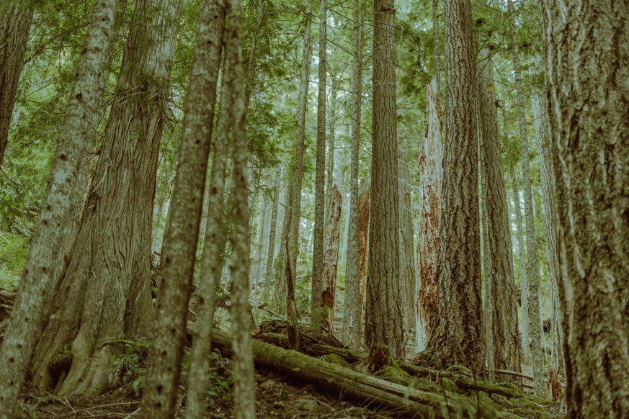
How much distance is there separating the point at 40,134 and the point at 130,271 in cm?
257

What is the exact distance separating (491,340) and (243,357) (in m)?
4.74

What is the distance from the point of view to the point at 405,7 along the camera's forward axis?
1718 cm

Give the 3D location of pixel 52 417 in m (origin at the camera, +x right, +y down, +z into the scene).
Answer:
(-2.08, 1.65, 3.44)

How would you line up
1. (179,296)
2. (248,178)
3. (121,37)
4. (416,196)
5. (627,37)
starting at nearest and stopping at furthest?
(179,296) → (627,37) → (121,37) → (248,178) → (416,196)

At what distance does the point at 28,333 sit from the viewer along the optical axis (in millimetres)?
2898

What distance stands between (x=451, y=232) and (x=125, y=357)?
428 cm

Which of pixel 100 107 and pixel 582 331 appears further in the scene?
pixel 100 107

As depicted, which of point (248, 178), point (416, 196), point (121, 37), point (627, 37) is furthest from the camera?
point (416, 196)

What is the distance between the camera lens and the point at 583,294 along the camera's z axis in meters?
2.44

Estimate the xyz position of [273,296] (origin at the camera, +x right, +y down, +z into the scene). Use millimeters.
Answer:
(-1222, 2628, 12712)

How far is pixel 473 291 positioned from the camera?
5.56 meters

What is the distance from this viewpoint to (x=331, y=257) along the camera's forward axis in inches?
386

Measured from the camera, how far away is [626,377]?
2.20 meters

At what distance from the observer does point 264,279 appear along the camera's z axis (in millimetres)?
20399

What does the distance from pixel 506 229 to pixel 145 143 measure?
264 inches

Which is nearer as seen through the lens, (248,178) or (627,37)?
(627,37)

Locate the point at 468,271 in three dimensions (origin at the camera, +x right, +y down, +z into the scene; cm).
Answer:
(210, 84, 564)

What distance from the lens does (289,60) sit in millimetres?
7151

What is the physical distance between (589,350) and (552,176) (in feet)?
3.77

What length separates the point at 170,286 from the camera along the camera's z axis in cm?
216

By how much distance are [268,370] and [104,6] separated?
379 centimetres

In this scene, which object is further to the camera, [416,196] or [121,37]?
[416,196]
